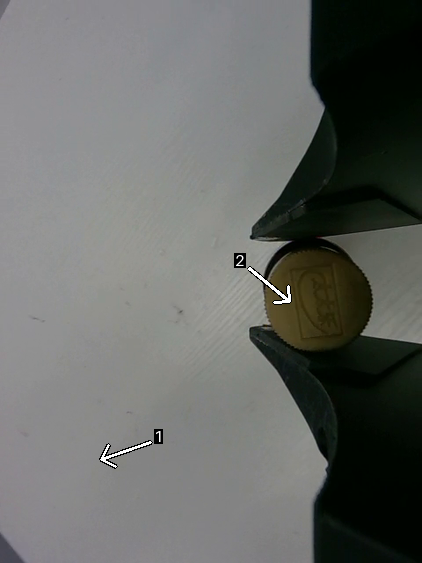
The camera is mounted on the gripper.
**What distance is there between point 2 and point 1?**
10.5 in.

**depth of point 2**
3.4 in.

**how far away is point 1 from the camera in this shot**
11.2 in.

